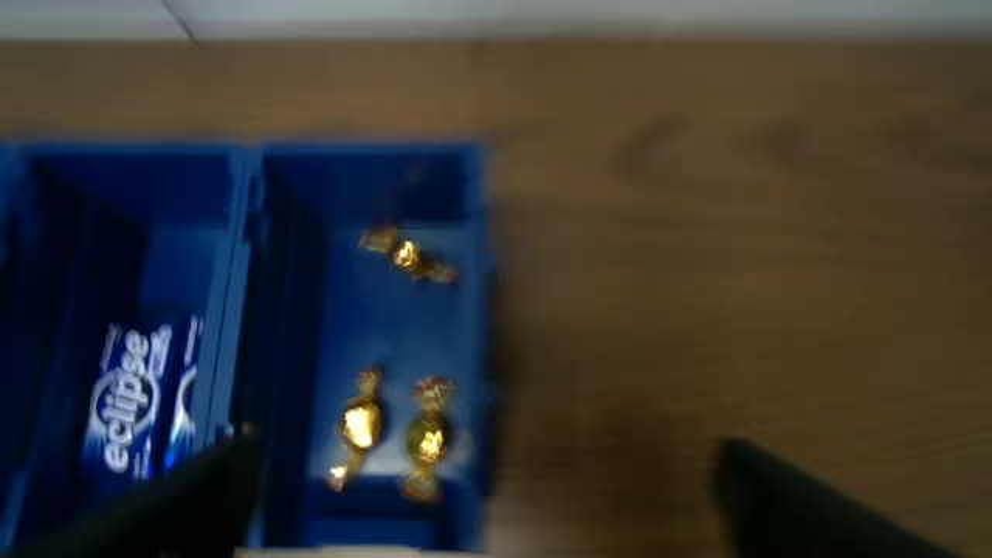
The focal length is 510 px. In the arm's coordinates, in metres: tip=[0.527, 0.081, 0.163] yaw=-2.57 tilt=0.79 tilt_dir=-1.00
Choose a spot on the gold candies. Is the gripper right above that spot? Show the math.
Gold candies: pixel (361, 425)
Spot straight below the gripper: (495, 437)
Offset right in the image ≈ -0.066 m
Offset up in the image ≈ 0.004 m
Image right, in the arm's axes = (cos(yaw), sin(yaw)) = (cos(-2.57), sin(-2.57)) = (-0.841, -0.541)
Image up, in the arm's axes = (-sin(yaw), cos(yaw)) = (0.541, -0.841)
Move = offset right × image right + offset up × image up = -0.066 × (-0.841, -0.541) + 0.004 × (0.541, -0.841) = (0.058, 0.032) m
New position = tip + move = (0.527, 0.081) + (0.058, 0.032) = (0.585, 0.113) m
Distance to move = √(0.058² + 0.032²) = 0.066 m
Lined up (within 0.02 m)? 0.066 ≥ 0.02, so no
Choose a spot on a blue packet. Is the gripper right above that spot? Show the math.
Blue packet: pixel (132, 394)
Spot straight below the gripper: (495, 437)
Offset right in the image ≈ -0.173 m
Offset up in the image ≈ 0.016 m
Image right, in the arm's axes = (cos(yaw), sin(yaw)) = (cos(-2.57), sin(-2.57)) = (-0.841, -0.541)
Image up, in the arm's axes = (-sin(yaw), cos(yaw)) = (0.541, -0.841)
Move = offset right × image right + offset up × image up = -0.173 × (-0.841, -0.541) + 0.016 × (0.541, -0.841) = (0.154, 0.080) m
New position = tip + move = (0.527, 0.081) + (0.154, 0.080) = (0.681, 0.161) m
Distance to move = √(0.154² + 0.080²) = 0.174 m
Lined up (within 0.02 m)? 0.174 ≥ 0.02, so no
